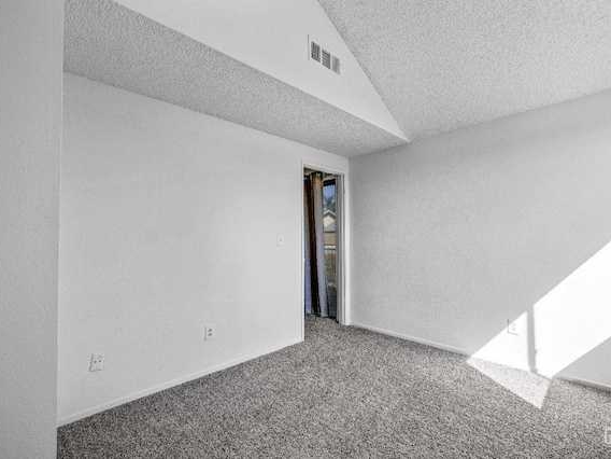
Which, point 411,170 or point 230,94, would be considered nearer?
point 230,94

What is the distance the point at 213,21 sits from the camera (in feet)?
5.24

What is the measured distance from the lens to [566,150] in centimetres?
233

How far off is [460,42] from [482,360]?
100 inches

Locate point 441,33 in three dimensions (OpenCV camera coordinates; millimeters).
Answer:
(903, -1297, 2036)

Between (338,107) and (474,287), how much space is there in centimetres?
199

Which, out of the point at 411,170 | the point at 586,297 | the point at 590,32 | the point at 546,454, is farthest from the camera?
the point at 411,170

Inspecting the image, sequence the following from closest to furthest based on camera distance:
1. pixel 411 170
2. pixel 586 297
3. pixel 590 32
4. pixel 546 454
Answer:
pixel 546 454
pixel 590 32
pixel 586 297
pixel 411 170

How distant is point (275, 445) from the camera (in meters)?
1.57

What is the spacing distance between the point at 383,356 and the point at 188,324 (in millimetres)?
1705

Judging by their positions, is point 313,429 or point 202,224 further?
point 202,224

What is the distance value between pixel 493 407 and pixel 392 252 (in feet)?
5.58

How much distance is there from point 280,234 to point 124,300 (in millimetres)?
1438

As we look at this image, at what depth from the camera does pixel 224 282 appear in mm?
2537

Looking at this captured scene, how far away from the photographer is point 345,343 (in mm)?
3088

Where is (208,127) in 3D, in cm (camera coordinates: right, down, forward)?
(-79, -82, 245)

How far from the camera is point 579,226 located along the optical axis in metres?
2.26

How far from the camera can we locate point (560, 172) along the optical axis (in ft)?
7.69

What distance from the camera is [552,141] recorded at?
239 cm

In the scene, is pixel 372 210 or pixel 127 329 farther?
pixel 372 210

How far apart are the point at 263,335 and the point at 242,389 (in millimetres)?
689

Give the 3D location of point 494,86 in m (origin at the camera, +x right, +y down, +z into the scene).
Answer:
(1.42, -1.07, 2.31)

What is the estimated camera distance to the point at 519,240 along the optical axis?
8.31 ft
